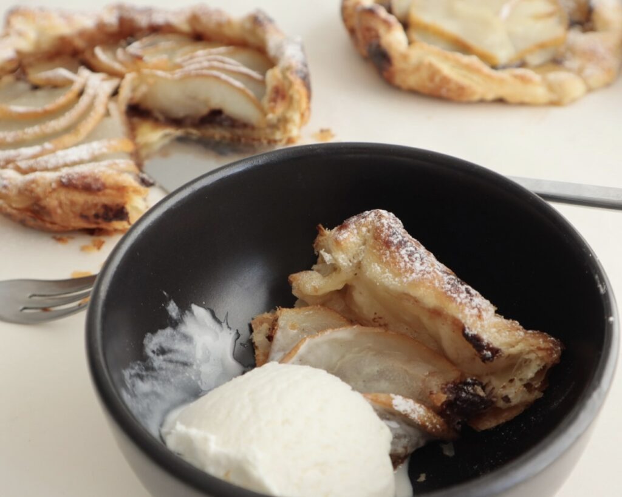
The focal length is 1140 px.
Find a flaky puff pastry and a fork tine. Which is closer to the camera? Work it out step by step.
Flaky puff pastry: pixel (427, 309), depth ≈ 31.6 cm
Fork tine: pixel (48, 314), depth ≈ 38.7 cm
Depths: 31.6 < 38.7
Closer: flaky puff pastry
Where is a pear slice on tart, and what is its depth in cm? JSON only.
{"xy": [379, 362], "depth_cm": 31.7}
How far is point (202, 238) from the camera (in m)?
0.346
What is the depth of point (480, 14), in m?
0.499
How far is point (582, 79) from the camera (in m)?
0.497
